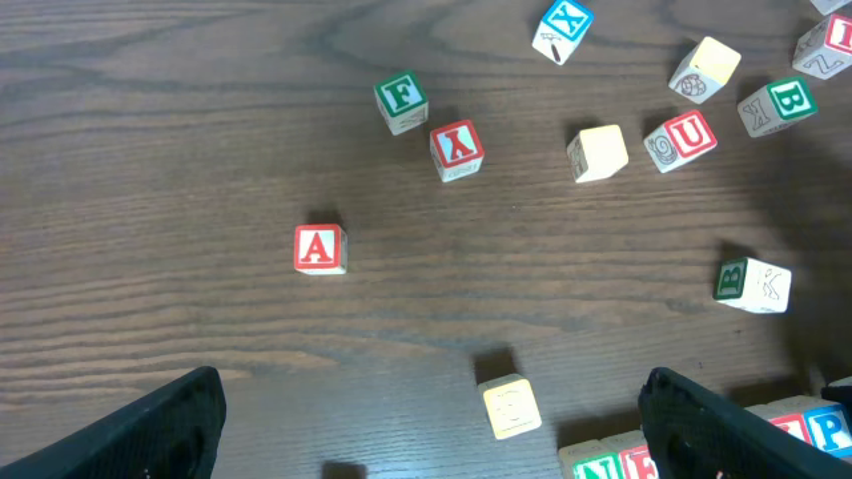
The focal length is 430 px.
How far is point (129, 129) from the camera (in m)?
0.336
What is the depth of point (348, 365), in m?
0.304
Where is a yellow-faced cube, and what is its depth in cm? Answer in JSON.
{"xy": [507, 391], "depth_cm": 27.2}
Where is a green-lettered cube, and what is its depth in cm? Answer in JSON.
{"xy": [401, 95], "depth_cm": 31.1}
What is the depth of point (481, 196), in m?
0.329
